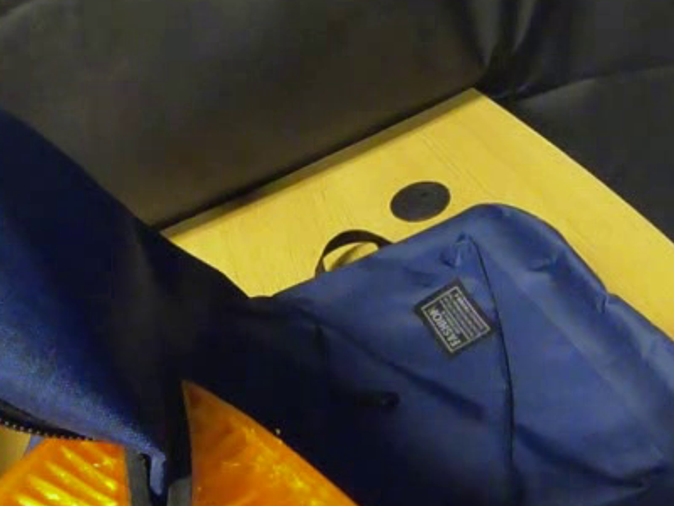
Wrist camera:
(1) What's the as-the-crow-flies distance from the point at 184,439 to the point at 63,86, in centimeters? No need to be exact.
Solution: ~36 centimeters
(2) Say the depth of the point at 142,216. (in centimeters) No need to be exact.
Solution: ~48 centimeters
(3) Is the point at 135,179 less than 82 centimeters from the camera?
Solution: yes
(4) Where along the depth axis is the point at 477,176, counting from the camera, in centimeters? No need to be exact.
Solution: ~44 centimeters
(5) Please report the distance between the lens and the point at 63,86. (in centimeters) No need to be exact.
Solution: ~36 centimeters
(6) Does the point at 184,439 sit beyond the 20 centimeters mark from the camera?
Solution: no
